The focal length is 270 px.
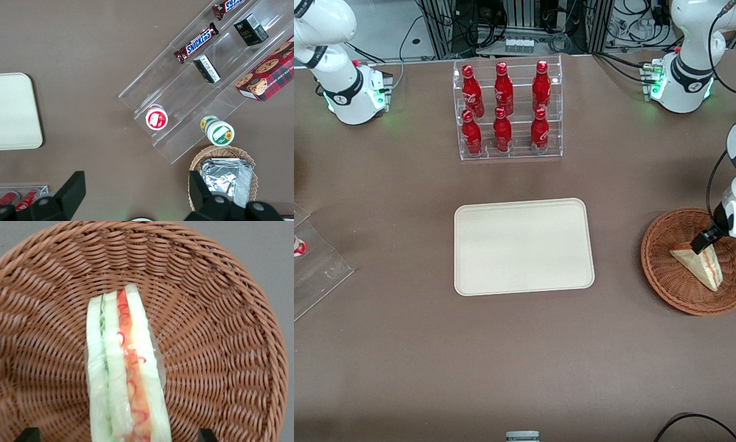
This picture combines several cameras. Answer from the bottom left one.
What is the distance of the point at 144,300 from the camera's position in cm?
26.8

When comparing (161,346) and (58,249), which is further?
(161,346)

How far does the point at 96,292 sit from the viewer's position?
26.5 centimetres

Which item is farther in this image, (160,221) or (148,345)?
(160,221)

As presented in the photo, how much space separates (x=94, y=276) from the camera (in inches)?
10.48

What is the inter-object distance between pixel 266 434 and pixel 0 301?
0.850 ft

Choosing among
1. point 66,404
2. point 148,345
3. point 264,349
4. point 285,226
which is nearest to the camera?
point 148,345

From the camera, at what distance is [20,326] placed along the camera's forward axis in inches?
10.16

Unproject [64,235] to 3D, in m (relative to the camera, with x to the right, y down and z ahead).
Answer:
(-0.067, -0.077, 0.220)

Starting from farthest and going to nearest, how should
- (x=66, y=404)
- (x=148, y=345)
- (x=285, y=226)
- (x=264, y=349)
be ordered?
1. (x=285, y=226)
2. (x=66, y=404)
3. (x=264, y=349)
4. (x=148, y=345)

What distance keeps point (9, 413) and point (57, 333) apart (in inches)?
3.59

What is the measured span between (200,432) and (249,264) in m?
0.218

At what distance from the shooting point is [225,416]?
0.894 feet

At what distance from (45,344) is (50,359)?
16 mm

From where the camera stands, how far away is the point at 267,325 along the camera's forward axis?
0.234 metres

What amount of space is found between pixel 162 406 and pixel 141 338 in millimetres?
50

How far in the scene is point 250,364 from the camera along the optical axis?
25.7 cm

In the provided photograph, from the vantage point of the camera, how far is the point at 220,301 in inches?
10.17

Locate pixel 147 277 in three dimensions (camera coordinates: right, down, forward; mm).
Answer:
(0, -53, 271)

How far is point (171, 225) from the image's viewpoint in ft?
0.752

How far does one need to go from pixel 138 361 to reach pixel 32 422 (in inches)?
5.91

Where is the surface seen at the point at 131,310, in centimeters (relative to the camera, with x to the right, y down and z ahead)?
(-1.2, -1.6, 20.5)

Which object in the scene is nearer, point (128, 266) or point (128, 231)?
point (128, 231)
